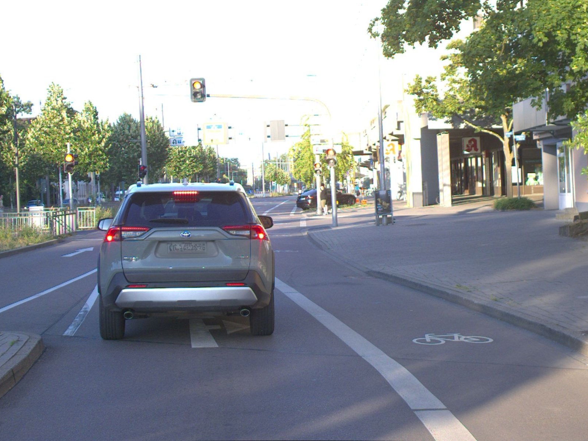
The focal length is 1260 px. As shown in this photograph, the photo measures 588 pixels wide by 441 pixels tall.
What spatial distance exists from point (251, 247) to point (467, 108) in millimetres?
53001

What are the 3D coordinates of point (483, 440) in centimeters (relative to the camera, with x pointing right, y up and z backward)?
(119, -137, -790)

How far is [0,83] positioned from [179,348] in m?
27.4

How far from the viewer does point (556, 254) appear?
78.9ft

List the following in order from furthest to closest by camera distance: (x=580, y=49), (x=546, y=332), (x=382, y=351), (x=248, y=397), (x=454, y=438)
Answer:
(x=580, y=49) > (x=546, y=332) > (x=382, y=351) > (x=248, y=397) > (x=454, y=438)

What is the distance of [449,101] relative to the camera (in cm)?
6626

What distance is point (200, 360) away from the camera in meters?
11.7

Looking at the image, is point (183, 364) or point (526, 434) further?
point (183, 364)

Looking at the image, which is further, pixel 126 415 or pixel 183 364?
pixel 183 364

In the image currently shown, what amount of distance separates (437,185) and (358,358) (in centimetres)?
6403

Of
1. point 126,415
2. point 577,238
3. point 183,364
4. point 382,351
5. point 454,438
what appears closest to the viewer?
point 454,438

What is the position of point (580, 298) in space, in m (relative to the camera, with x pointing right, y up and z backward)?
(3.53, -0.96, -15.52)

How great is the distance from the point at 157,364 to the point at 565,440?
4553 mm

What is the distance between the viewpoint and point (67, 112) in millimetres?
58224

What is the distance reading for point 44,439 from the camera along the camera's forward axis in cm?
804

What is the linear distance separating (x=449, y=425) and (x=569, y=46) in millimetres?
18290

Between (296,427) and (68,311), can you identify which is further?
(68,311)

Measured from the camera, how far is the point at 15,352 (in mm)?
11448

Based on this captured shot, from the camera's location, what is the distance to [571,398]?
30.8 feet

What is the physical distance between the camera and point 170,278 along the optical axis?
485 inches

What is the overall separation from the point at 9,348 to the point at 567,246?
16.3 m

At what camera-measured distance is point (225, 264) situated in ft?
40.6

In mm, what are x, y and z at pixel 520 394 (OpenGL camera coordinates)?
(1732, -1320, -9636)
